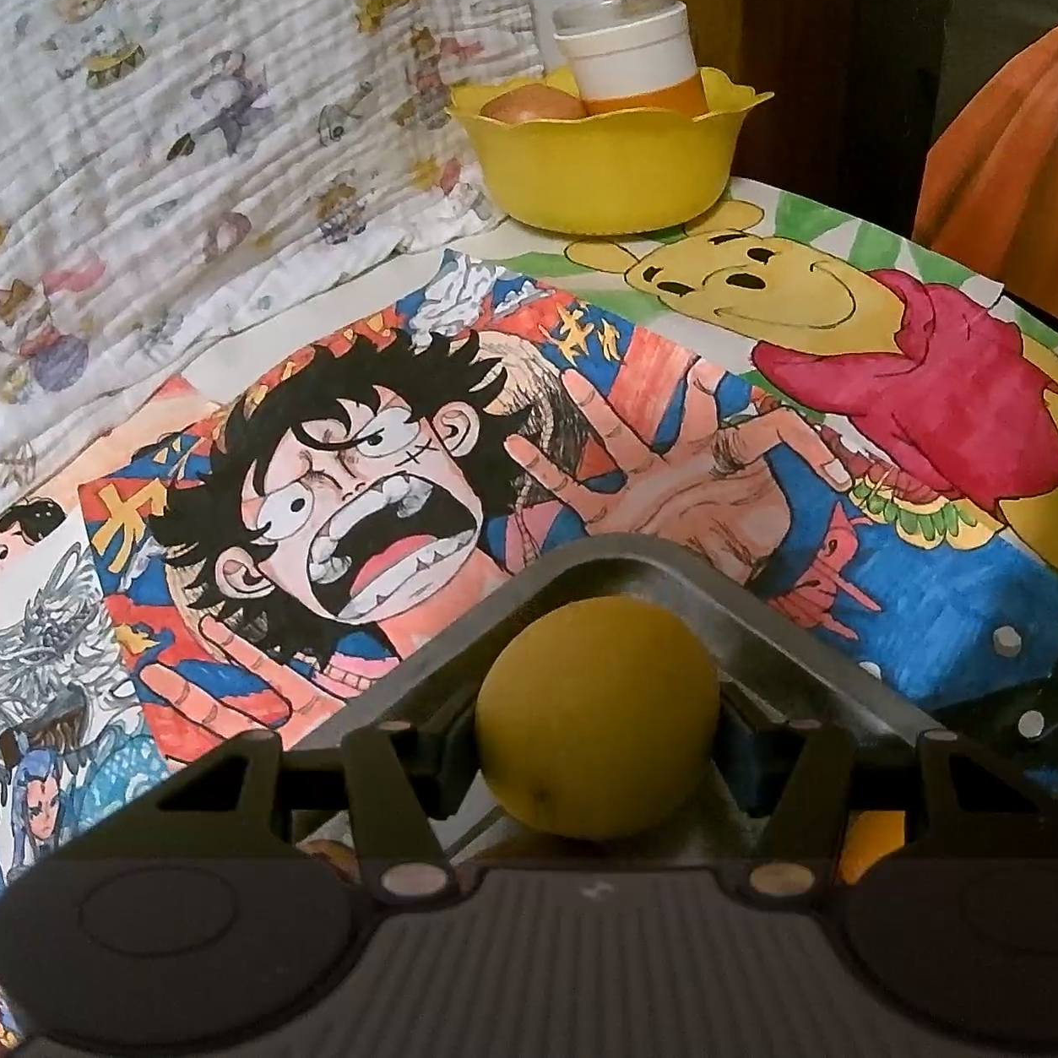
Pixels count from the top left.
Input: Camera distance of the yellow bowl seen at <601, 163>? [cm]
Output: 31.5
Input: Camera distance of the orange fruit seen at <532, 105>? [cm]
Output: 31.2
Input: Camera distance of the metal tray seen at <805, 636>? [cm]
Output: 18.1
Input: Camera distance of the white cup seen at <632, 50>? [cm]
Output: 27.5
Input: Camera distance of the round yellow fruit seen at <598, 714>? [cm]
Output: 11.5
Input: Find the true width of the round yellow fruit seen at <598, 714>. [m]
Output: 0.050
